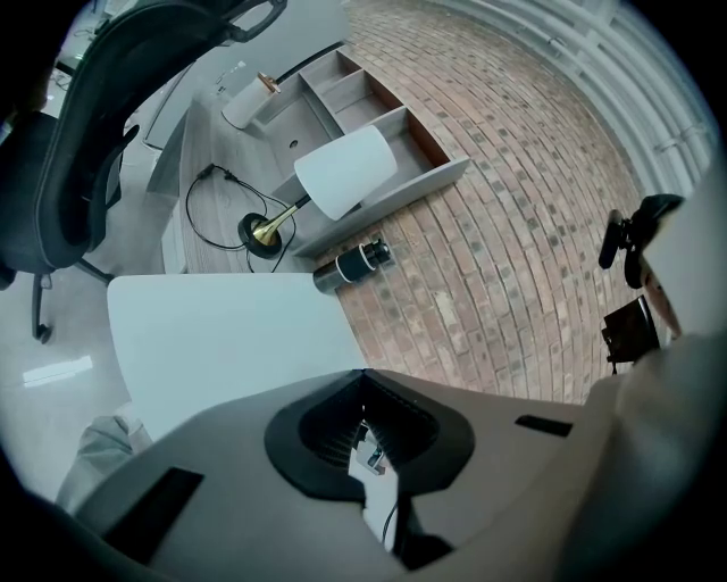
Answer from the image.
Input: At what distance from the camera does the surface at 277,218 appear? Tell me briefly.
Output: About 37.7 cm from the camera.
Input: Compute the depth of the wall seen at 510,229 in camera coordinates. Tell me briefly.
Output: Roughly 44.2 cm from the viewpoint.
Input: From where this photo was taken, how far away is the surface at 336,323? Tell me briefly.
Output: Maybe 56.6 cm.
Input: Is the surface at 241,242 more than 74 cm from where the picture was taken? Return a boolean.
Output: false
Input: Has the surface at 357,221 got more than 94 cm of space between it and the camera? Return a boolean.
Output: false
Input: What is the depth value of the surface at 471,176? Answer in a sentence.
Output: That's 46.5 cm.
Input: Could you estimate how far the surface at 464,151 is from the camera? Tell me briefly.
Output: 46.2 cm.
